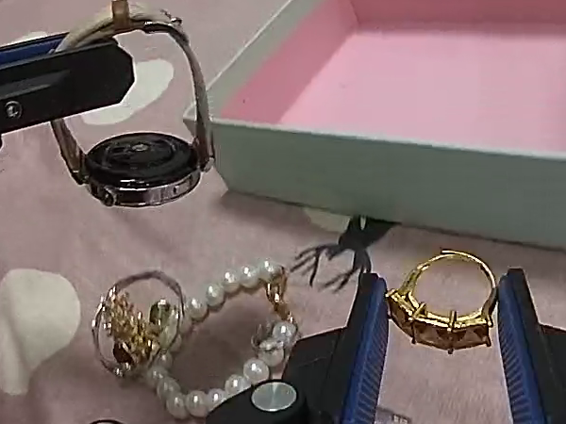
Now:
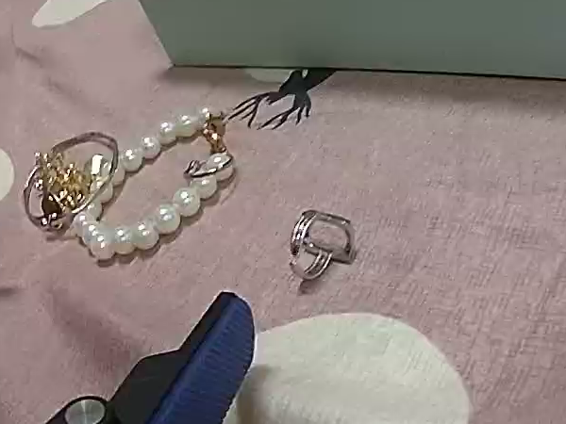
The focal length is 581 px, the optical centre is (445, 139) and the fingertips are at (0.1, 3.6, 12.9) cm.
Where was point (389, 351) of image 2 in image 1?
out of view
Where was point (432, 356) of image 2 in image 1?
out of view
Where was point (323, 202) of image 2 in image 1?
[386, 387]
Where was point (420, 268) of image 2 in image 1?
out of view
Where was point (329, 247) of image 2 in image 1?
out of view
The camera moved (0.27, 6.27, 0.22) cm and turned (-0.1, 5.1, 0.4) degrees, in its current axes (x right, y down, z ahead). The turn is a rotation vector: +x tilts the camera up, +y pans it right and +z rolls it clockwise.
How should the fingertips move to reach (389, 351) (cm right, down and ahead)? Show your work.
In image 1: out of view, so can't triangulate
Depth by eye ~ 13.0 cm
Right of the camera ~ -1.3 cm
Down from the camera ~ 5.0 cm
Offset = (right, down, depth) - fingertips = (-1.3, 5.0, 13.0) - (0.1, 3.6, 12.9) = (-1.4, 1.4, 0.1) cm
Would closing now pinch that exact spot? maybe
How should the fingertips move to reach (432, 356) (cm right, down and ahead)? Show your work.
In image 1: out of view, so can't triangulate
Depth by eye ~ 12.8 cm
Right of the camera ~ -0.3 cm
Down from the camera ~ 5.0 cm
Offset = (right, down, depth) - fingertips = (-0.3, 5.0, 12.8) - (0.1, 3.6, 12.9) = (-0.4, 1.4, -0.1) cm
Would closing now pinch that exact spot? maybe
